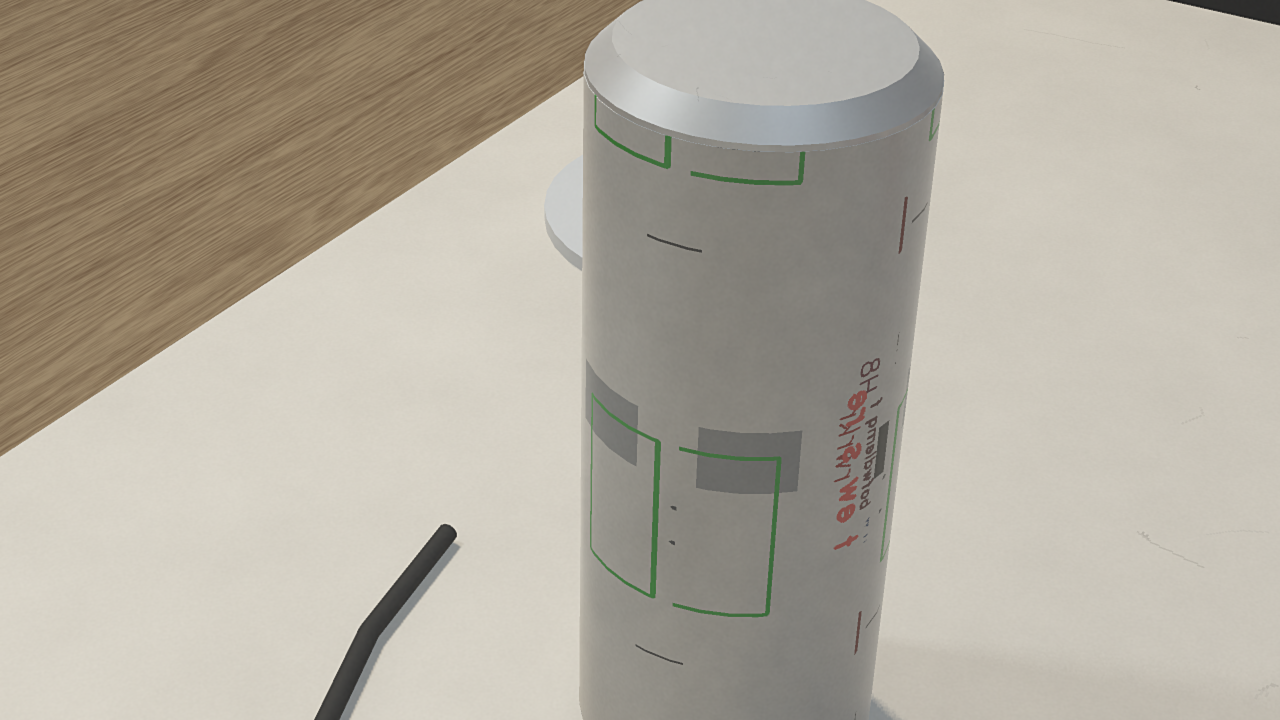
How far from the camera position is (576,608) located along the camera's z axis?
379mm

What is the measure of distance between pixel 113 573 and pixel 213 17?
2.041 m

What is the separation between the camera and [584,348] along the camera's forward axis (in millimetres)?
304

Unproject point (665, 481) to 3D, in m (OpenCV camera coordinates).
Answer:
(0.004, 0.019, 0.297)

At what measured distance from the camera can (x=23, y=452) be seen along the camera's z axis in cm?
41.8

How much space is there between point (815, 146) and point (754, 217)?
0.044 feet

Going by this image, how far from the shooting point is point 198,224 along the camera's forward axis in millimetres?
1902

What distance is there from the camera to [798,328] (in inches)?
10.94

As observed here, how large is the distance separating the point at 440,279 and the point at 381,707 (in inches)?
6.07

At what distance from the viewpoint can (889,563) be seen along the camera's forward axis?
1.288 ft

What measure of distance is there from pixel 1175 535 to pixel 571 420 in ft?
0.437

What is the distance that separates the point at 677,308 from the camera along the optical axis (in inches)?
10.98

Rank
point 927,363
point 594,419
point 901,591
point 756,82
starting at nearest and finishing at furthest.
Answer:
point 756,82
point 594,419
point 901,591
point 927,363

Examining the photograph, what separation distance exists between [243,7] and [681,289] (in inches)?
85.83

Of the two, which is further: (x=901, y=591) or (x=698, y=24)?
(x=901, y=591)

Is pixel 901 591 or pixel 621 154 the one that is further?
pixel 901 591

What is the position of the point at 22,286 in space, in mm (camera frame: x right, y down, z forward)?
(-577, -69, 1796)

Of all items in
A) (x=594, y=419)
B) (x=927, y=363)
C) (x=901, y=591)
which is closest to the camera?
(x=594, y=419)

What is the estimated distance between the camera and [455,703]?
0.355 m

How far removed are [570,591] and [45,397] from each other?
135.5 centimetres

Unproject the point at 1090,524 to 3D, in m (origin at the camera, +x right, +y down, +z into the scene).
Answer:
(0.095, 0.035, 0.405)

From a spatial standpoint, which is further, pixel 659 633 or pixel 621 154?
pixel 659 633

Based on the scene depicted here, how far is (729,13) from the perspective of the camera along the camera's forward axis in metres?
0.289
